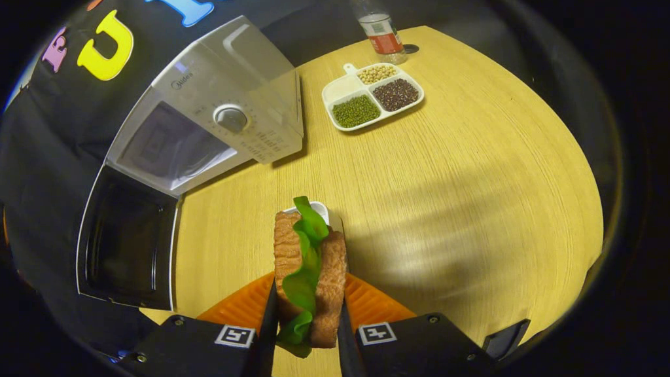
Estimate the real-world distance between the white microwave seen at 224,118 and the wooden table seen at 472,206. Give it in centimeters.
Straight line: 30.8 centimeters.
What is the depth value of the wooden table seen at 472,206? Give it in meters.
I'd say 0.191 meters.
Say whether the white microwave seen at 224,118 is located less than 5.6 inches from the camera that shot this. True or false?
False.
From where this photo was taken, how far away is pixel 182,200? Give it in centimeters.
About 45.9 centimeters from the camera.
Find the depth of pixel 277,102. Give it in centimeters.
That's 27.1 centimeters.
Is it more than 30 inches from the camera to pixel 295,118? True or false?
False.
